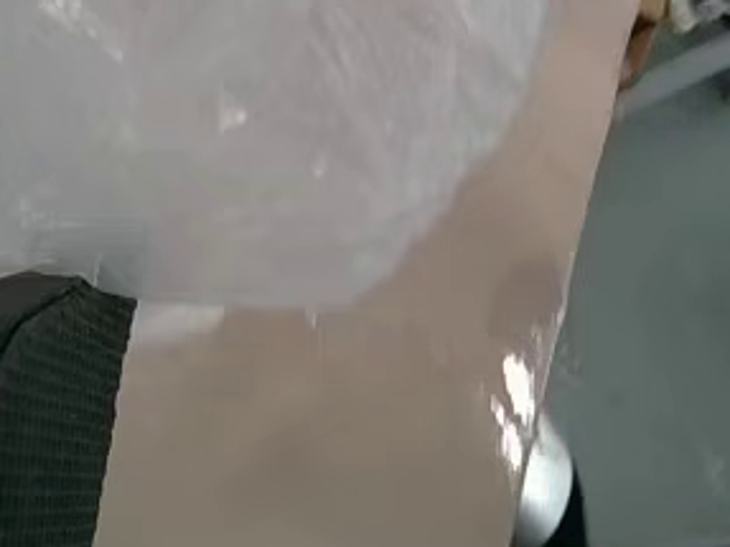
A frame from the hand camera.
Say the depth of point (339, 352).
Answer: Approx. 17.6 cm
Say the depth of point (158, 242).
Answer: Approx. 10.7 cm
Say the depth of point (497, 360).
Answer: Approx. 21.9 cm
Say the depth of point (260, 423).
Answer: Approx. 15.6 cm
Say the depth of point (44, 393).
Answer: Approx. 7.9 cm
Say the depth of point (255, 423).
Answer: Approx. 15.5 cm
